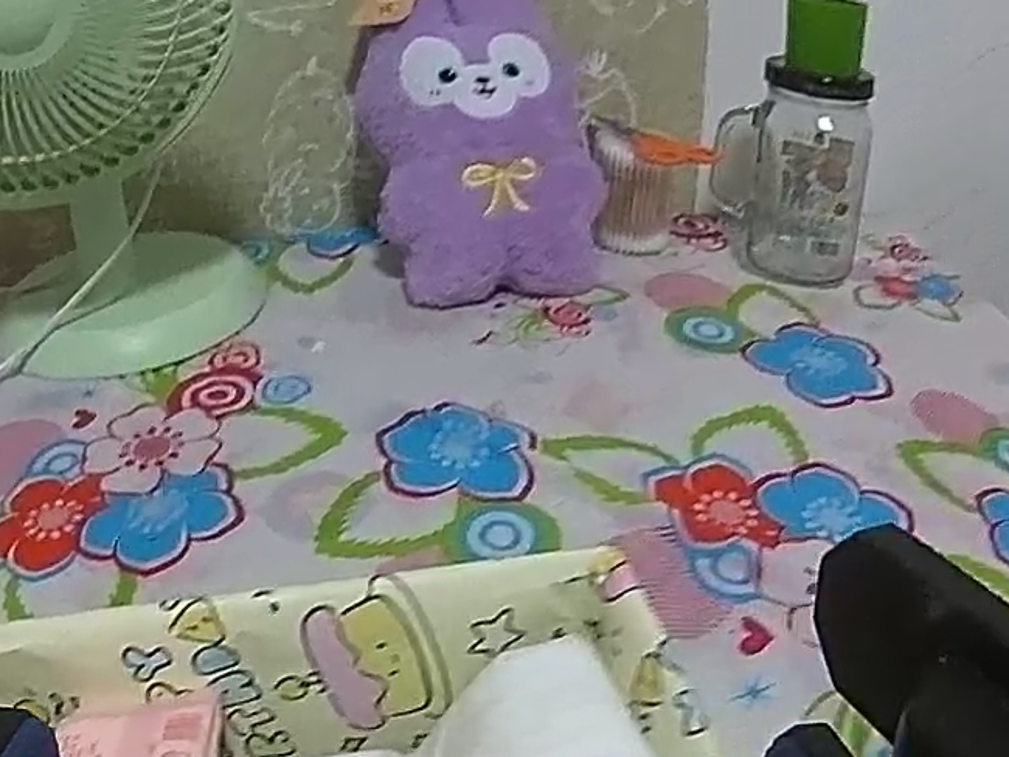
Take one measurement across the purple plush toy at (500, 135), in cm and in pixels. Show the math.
Actual size ≈ 12.0 cm
Endpoints: (384, 160), (577, 120)
Apparent size = sqrt((577 - 384)^2 + (160 - 120)^2) = 197 px
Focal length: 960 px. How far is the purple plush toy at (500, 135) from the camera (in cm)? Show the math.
Depth = focal length * actual size / apparent size = 960 * 12.0 / 197 = 58.5 cm
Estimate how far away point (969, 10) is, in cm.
61.3
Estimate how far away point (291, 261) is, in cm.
63.4
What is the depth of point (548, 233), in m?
0.550
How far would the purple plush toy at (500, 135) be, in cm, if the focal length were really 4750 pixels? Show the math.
Depth = focal length * actual size / apparent size = 4750 * 12.0 / 197 = 289.3 cm
